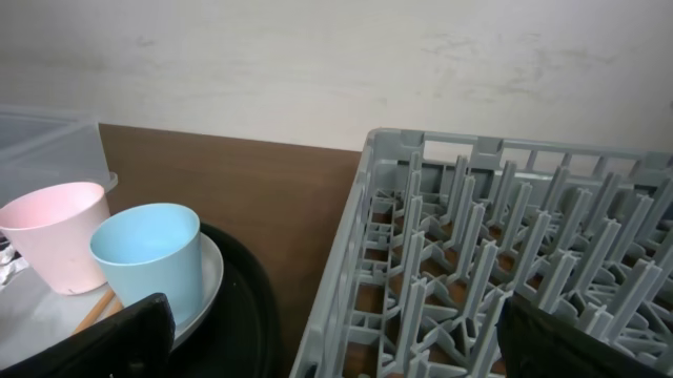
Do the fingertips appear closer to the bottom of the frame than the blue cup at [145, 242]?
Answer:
yes
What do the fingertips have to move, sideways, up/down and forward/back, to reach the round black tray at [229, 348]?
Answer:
left by 8.3cm / down by 15.6cm / forward by 12.0cm
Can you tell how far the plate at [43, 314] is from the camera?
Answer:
29.3cm
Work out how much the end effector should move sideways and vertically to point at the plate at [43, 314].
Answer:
left by 25.2cm / down by 15.0cm
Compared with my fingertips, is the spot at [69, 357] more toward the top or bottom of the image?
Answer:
bottom
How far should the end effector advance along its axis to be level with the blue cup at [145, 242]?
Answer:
17.1cm
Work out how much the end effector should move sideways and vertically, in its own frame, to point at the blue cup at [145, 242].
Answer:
left by 16.1cm / down by 9.0cm
